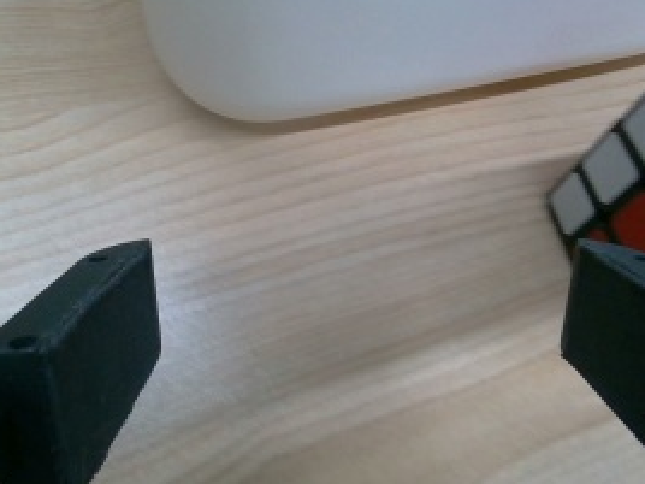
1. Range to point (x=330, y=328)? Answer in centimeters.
13.9
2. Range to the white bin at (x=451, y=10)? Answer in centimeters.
13.9
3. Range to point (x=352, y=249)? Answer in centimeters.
15.2
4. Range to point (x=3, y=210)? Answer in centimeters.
14.4
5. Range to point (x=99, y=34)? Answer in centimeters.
18.2
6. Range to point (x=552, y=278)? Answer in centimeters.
15.5
